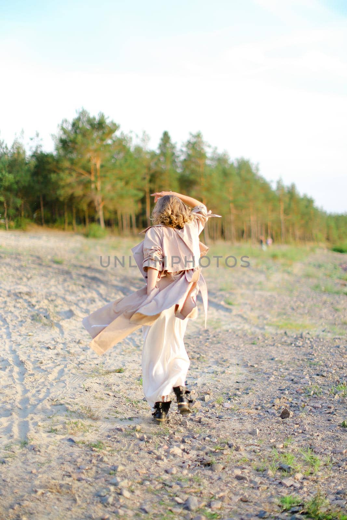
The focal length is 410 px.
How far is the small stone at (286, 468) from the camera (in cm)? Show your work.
Opposite edges: (278, 465), (292, 470)
True size ≈ 11.8 cm
Size in the image = √((292 − 278)² + (470 − 465)²) = 15 px
Distance = focal length × true size / size in the image = 410 × 11.8 / 15 = 322.5 cm
